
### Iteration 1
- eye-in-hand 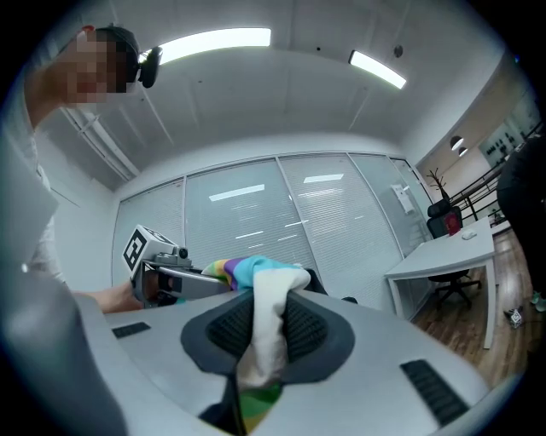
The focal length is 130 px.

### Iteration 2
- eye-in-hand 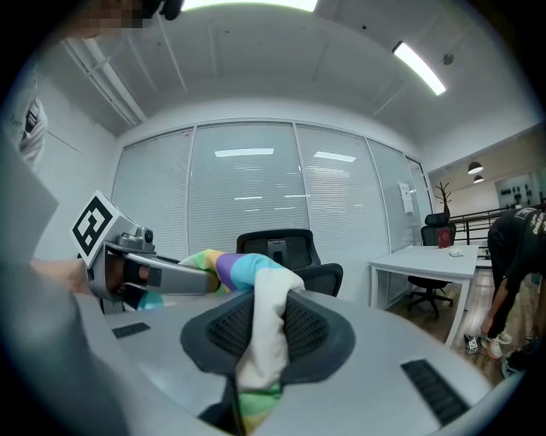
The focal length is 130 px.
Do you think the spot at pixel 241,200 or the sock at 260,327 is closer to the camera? the sock at 260,327
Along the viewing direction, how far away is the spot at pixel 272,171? 1123 mm
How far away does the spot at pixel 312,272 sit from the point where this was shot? 409 mm
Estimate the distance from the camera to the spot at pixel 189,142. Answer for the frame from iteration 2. 1046 mm
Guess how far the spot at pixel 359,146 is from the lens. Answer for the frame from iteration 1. 1727 mm
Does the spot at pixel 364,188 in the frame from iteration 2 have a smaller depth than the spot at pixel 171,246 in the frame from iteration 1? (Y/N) N
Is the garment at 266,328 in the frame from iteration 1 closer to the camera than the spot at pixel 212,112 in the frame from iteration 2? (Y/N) Y
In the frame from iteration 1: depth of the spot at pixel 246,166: 1340 mm
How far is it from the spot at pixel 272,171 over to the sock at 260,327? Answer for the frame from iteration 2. 1173 mm
